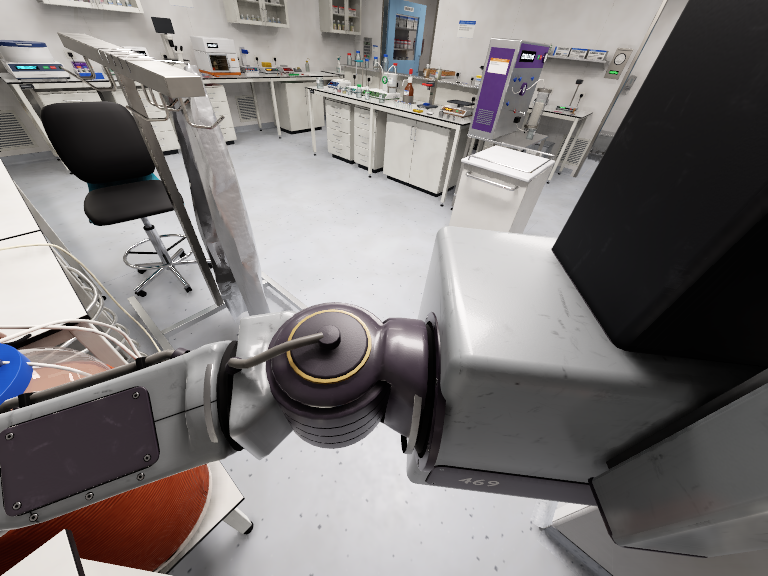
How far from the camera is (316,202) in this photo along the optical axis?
329.7cm

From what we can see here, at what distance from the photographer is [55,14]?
3.193 metres

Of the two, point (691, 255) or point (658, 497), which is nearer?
point (691, 255)

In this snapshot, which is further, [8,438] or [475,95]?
[475,95]

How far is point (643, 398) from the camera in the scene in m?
0.148

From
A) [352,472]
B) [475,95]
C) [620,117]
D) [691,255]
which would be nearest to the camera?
[691,255]

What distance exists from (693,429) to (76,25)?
5865 mm

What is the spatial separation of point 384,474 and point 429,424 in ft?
4.404

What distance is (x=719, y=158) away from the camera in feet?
0.392

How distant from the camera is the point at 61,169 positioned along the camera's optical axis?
11.364ft

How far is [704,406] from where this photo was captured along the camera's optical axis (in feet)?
0.476

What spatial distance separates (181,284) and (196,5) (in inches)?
178.96

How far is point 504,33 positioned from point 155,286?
19.016ft

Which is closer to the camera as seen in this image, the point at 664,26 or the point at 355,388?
the point at 355,388

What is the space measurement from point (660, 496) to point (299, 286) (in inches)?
86.56

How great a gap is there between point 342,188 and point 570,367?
3798mm

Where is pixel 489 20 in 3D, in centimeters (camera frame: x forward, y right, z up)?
(444.6, 165.7, 420.2)

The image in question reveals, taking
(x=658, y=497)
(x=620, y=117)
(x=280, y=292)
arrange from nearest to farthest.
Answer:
(x=658, y=497)
(x=280, y=292)
(x=620, y=117)

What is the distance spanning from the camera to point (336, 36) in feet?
18.779

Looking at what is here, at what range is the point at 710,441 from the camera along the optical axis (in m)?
0.132

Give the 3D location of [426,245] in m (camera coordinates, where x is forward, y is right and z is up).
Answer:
(2.772, 0.416, 0.416)

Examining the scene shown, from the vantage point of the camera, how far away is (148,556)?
2.239ft

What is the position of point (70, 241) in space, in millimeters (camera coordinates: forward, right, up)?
(2408, -2667, 396)
